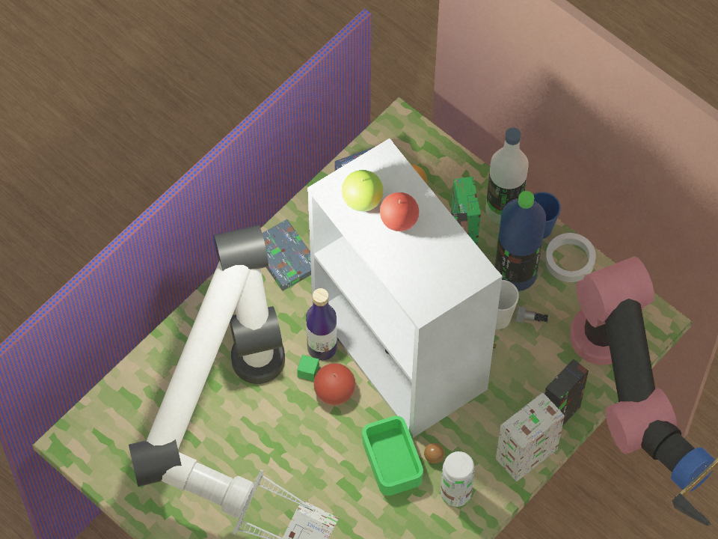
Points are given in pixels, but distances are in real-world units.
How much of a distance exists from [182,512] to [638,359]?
92.7 cm

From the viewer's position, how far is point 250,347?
13.868 ft

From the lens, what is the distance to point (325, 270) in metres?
4.194

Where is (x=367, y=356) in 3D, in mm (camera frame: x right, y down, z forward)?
(17, 174, 4367)

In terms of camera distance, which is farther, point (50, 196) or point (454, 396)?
point (50, 196)

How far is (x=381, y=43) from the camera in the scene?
5715 mm

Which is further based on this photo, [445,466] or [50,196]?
[50,196]

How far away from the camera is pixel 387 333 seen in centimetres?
412.4

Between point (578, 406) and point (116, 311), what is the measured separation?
3.131 feet

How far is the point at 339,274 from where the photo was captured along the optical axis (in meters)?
4.182

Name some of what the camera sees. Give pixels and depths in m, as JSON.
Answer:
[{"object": "box", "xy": [286, 255], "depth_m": 4.461}]

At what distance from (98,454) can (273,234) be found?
1.918 feet

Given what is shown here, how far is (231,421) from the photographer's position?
4316 millimetres

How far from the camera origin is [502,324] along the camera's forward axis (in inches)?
172.67

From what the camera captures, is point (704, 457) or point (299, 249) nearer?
point (704, 457)

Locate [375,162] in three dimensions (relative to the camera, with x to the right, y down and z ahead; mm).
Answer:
(30, -196, 4017)

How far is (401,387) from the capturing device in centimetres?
433.6

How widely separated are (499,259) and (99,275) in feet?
2.615
